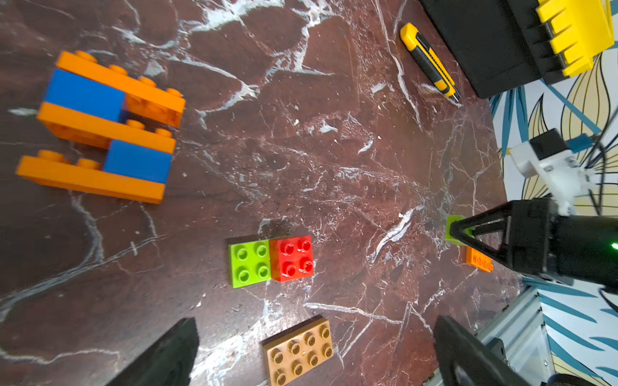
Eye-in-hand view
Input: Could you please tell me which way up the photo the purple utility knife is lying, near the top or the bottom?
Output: Near the top, but it's yellow and black, not purple.
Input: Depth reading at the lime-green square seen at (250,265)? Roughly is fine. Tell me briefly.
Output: 8 in or so.
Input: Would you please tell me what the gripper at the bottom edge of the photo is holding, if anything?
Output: Its dark fingers are spread apart and do not appear to be holding anything.
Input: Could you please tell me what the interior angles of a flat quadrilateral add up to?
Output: The interior angles of a flat quadrilateral add up to 360 degrees.
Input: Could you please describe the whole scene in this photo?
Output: Several studded toy building bricks sit on a dark reddish-brown surface with pale marble-like veins, including a stack of orange and blue ones on the left. A utility knife lies near the top, beside a black and yellow object. Another black robotic gripper reaches in from the right, with a leaf-patterned covering behind it.
